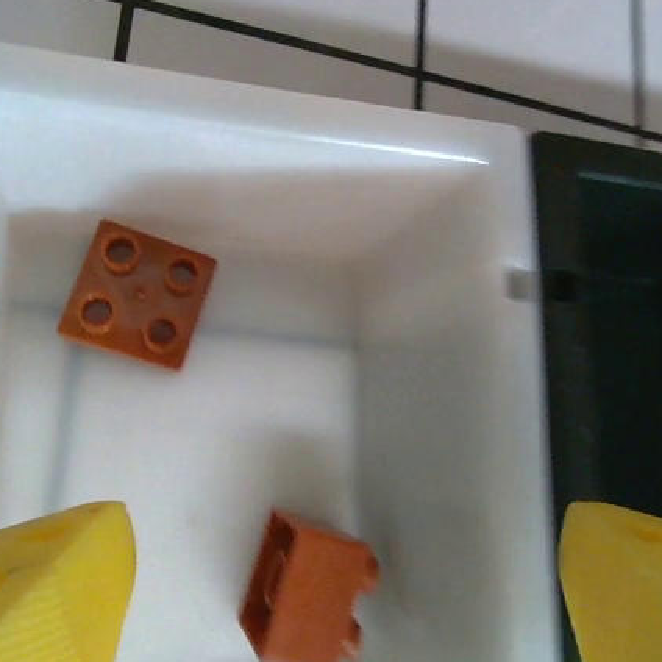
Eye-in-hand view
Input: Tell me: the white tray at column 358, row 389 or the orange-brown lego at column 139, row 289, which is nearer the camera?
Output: the orange-brown lego
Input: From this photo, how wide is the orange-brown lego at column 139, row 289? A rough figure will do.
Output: 3 cm
